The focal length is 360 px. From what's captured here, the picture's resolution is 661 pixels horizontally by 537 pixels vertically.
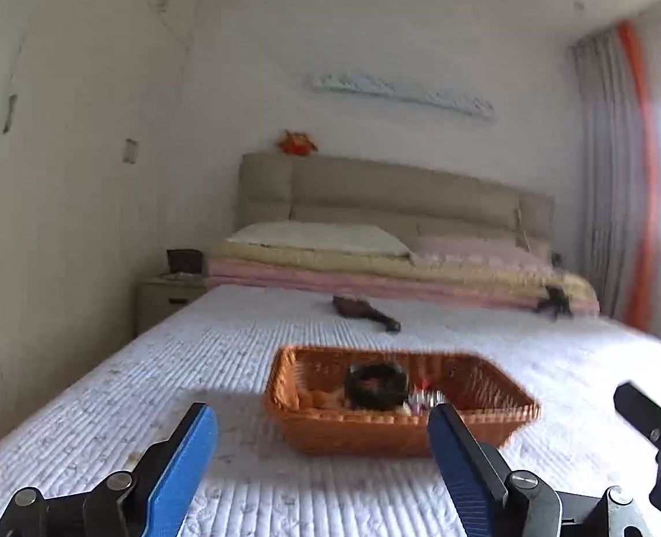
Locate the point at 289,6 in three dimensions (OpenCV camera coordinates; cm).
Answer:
(-25.8, -175.0, 188.3)

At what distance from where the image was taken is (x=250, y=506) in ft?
0.760

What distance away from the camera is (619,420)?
375mm

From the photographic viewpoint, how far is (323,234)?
4.663 feet

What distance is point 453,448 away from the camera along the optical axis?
3.40 inches

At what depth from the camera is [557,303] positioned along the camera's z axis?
1.256 meters

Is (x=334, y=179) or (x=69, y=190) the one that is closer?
(x=69, y=190)

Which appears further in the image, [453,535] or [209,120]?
[209,120]

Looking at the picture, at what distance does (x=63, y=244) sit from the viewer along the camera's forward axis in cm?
108.0

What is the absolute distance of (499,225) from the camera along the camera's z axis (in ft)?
6.278

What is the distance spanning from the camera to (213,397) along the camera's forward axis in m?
0.407

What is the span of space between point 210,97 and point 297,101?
0.529 meters

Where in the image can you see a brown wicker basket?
[362,431]

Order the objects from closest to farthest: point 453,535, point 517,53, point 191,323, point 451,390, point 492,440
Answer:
1. point 453,535
2. point 492,440
3. point 451,390
4. point 191,323
5. point 517,53

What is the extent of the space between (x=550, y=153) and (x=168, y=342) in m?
2.469

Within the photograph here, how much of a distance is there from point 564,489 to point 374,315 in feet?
2.237

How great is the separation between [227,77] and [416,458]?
2230 mm

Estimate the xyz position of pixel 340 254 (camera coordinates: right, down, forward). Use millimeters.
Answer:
(37, -53, 1327)
